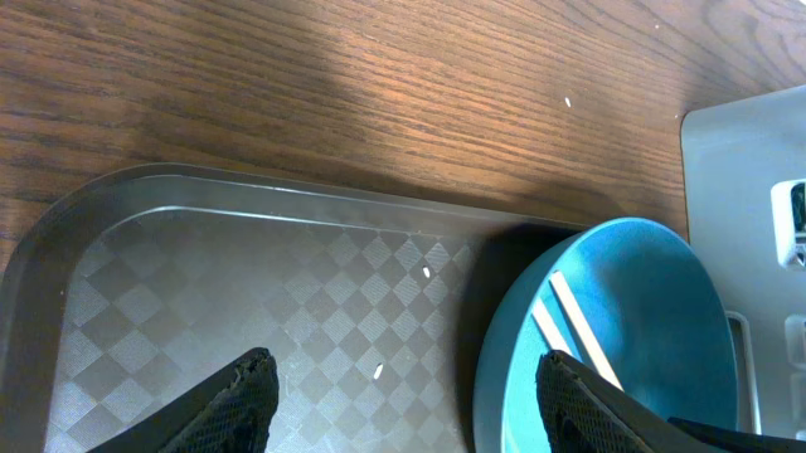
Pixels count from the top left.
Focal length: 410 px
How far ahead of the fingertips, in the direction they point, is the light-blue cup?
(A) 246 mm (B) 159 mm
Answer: B
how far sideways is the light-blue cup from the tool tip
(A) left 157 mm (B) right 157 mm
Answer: B
